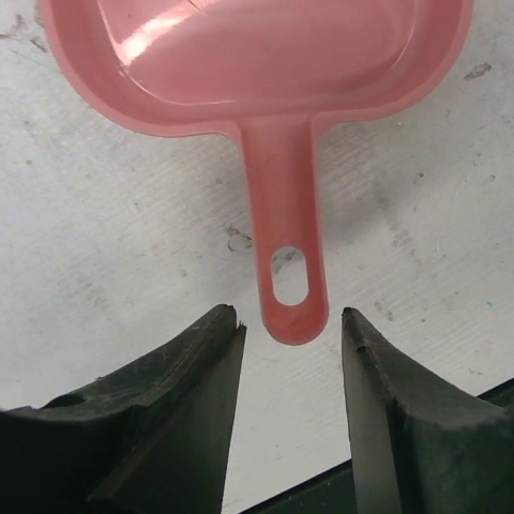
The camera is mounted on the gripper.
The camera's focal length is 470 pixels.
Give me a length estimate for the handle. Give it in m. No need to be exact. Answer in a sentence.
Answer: That's around 0.08 m.
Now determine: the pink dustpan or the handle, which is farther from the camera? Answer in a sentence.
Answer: That's the pink dustpan.
